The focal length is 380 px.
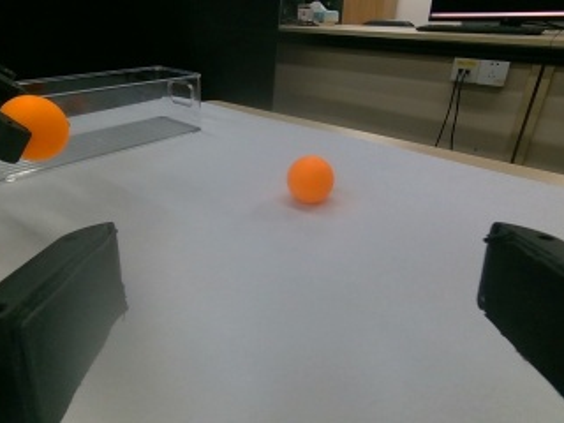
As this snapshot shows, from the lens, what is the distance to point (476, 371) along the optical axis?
183mm

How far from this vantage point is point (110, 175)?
1.220 ft

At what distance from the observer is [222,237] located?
0.279 metres

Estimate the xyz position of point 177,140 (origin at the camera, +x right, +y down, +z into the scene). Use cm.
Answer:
(-13.0, -8.9, 46.9)

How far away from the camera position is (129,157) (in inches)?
16.31

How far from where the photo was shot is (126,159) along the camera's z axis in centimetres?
41.0

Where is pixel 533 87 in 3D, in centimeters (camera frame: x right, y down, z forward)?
(81.1, -40.2, 126.6)

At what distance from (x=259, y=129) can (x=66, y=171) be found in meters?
0.243

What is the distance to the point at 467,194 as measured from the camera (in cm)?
35.1

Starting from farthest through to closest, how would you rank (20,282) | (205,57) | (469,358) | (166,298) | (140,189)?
(205,57)
(140,189)
(166,298)
(469,358)
(20,282)

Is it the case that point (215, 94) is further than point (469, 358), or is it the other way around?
point (215, 94)

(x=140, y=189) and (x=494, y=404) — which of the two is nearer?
(x=494, y=404)

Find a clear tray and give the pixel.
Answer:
(113, 106)

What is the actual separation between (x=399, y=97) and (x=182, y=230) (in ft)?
4.738

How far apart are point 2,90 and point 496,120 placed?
4.844 feet

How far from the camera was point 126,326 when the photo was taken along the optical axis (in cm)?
20.0

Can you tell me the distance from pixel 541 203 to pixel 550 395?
8.44 inches

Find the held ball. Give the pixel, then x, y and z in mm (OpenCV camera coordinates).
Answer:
(36, 126), at (-144, -50, 216)

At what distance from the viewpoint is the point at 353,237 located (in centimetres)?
28.4
